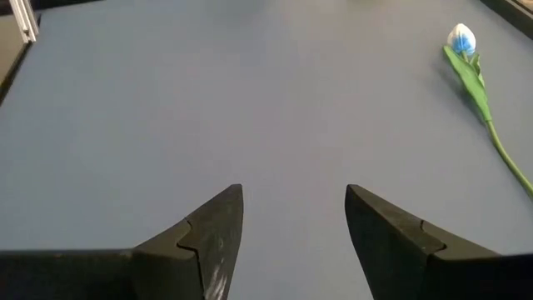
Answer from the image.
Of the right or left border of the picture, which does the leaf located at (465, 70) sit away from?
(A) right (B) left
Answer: (B)
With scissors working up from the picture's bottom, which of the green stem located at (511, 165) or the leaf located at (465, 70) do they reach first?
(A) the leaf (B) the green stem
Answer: (B)
